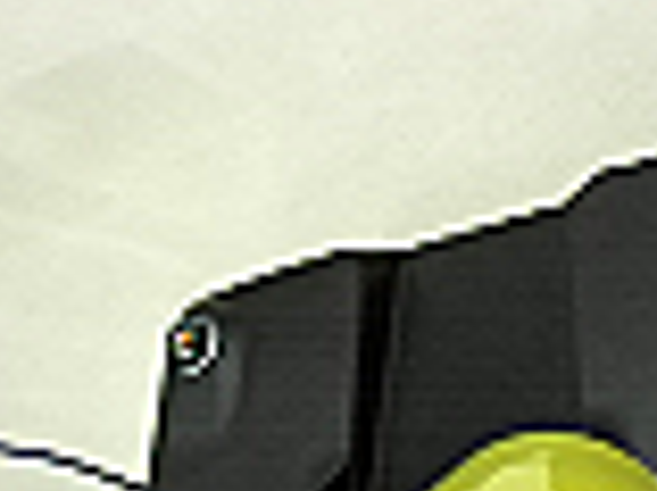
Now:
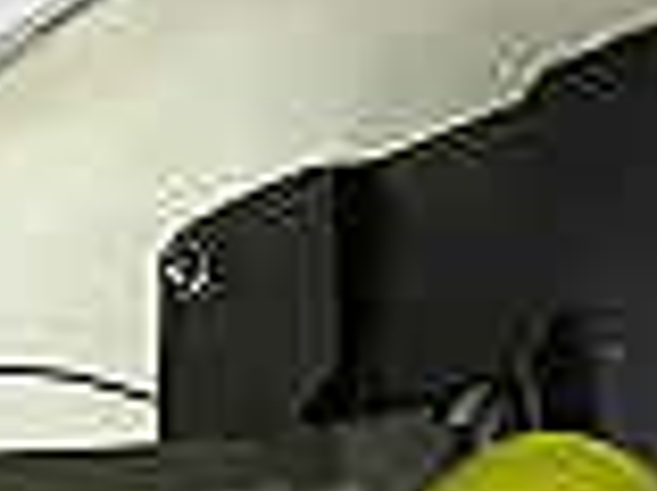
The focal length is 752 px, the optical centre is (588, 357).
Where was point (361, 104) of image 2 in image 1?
[395, 194]
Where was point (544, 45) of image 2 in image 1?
[594, 151]
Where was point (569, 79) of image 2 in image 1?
[619, 186]
